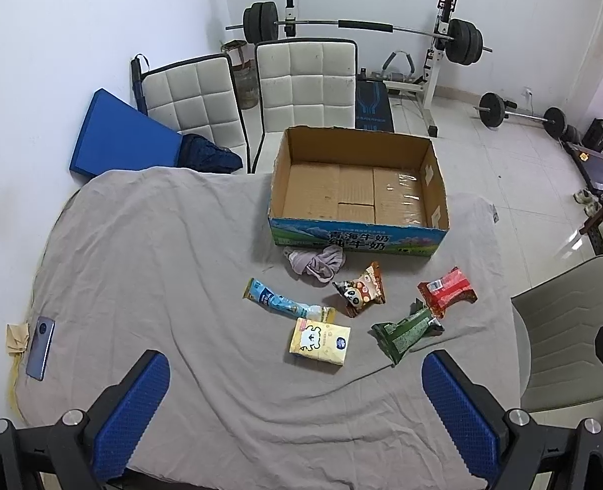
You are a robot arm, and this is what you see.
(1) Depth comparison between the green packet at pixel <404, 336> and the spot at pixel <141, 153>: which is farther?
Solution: The spot at pixel <141, 153>.
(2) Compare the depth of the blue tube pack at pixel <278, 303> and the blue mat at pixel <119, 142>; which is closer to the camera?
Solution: The blue tube pack.
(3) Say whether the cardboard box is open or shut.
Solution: The cardboard box is open at the top.
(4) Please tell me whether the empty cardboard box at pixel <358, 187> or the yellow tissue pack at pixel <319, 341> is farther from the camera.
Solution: The empty cardboard box.
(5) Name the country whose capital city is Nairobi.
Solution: Kenya
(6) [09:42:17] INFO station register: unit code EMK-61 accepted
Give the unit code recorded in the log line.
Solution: The unit code recorded is EMK-61.
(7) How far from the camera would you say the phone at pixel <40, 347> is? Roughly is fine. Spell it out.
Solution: Four hundred sixty-eight millimetres.
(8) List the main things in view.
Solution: Cardboard box, small packets, bunched cloth, phone, chairs, barbells
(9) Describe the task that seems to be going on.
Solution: A two-armed gripper setup seems to be about to sort or pack the small items on the table, perhaps into the box.
